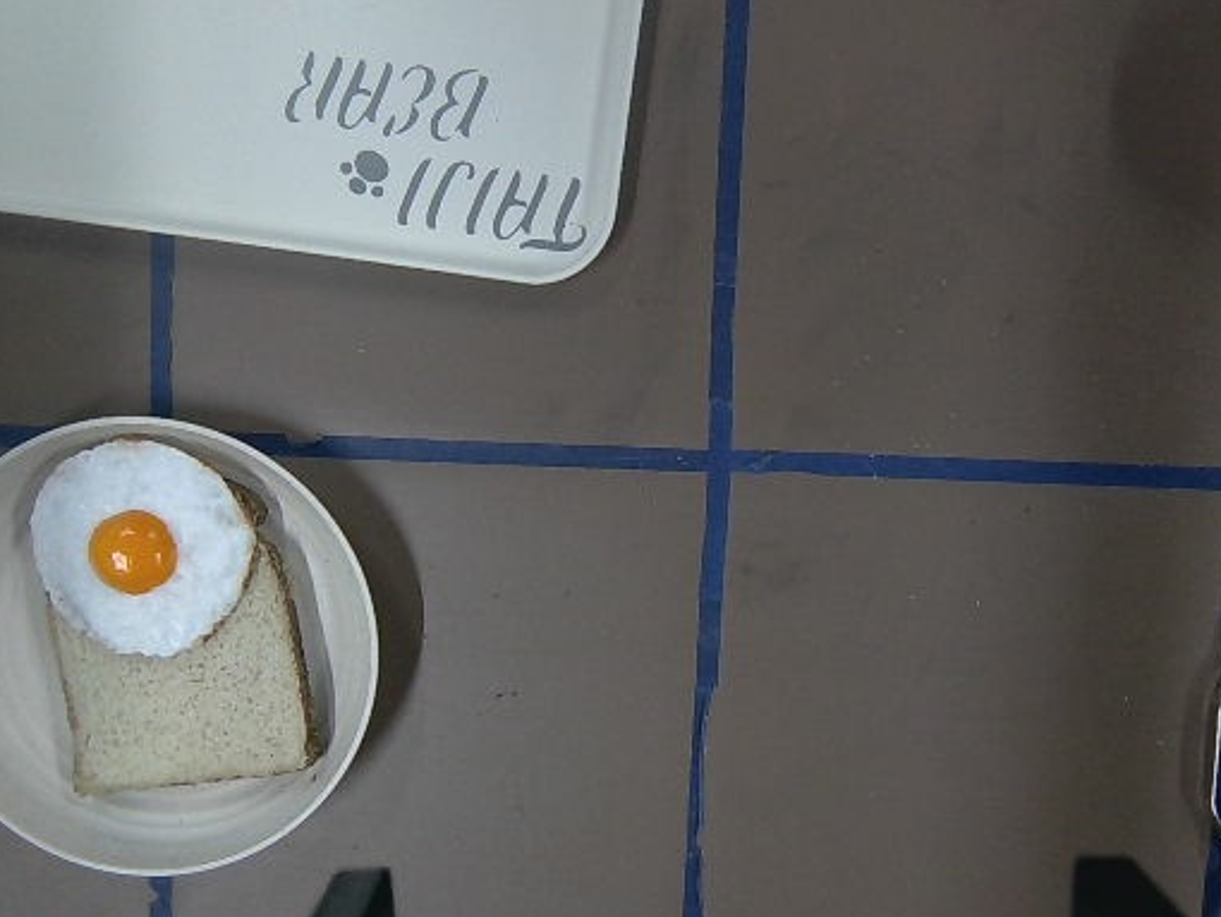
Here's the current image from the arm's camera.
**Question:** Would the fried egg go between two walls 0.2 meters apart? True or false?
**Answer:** true

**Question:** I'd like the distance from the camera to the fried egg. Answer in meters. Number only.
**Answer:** 0.464

